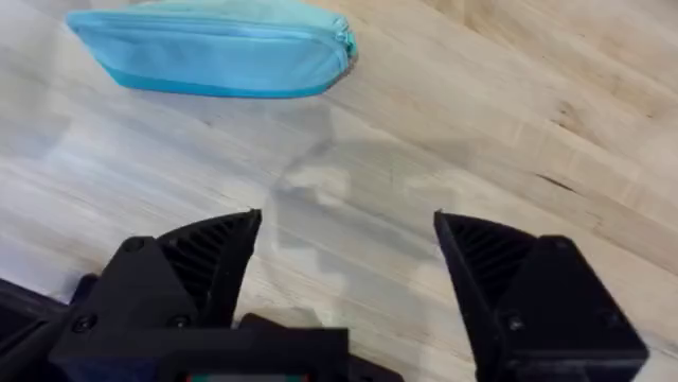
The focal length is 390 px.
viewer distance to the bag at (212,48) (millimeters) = 320
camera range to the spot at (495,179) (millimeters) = 436
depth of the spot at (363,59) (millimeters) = 410
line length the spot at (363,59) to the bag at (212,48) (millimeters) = 159
